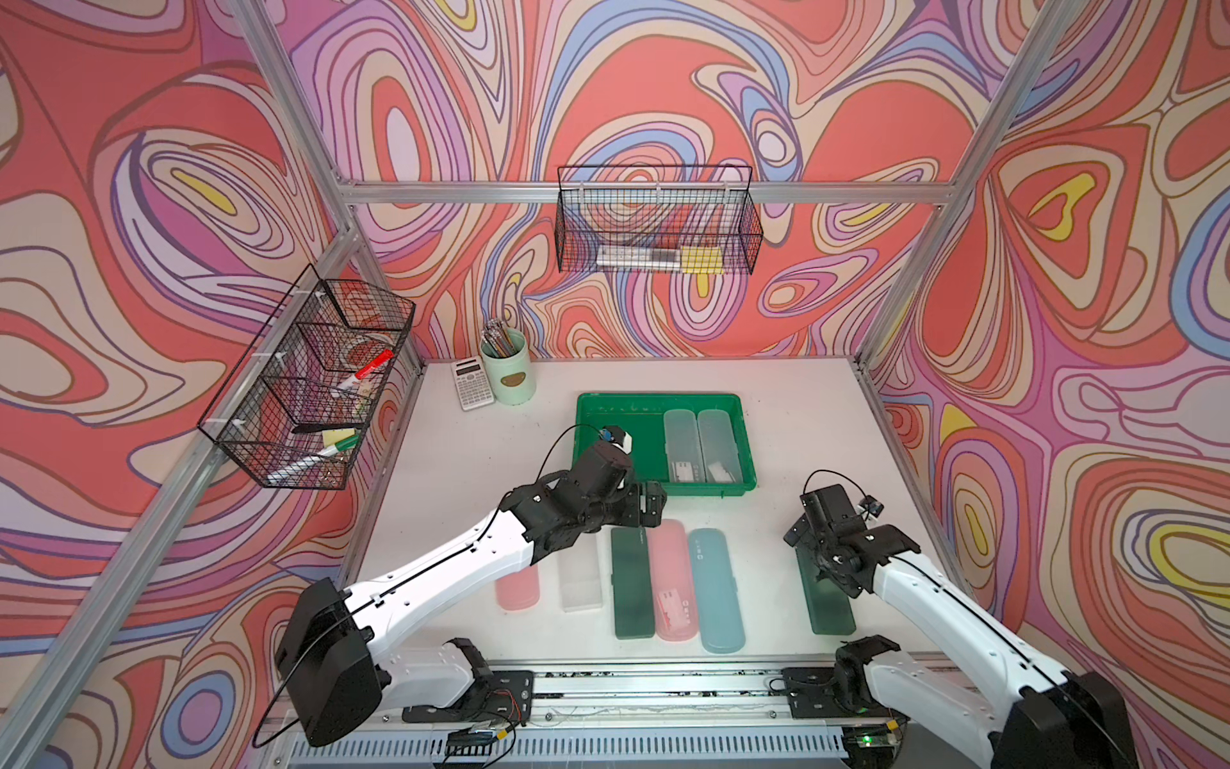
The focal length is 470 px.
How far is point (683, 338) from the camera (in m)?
1.224
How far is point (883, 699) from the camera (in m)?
0.616
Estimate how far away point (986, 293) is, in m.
0.852
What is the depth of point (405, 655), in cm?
53.7
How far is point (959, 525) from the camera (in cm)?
93.6
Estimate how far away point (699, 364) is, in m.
1.262
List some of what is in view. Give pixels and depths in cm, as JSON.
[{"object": "teal pencil case", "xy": [721, 618], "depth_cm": 82.2}, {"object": "yellow box in back basket", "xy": [710, 260], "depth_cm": 93.8}, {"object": "aluminium mounting rail", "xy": [724, 694], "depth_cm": 76.3}, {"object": "pencils in cup", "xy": [495, 335], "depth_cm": 103.9}, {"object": "clear box in back basket", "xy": [631, 258], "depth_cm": 83.5}]
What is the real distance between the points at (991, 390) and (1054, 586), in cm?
32.9
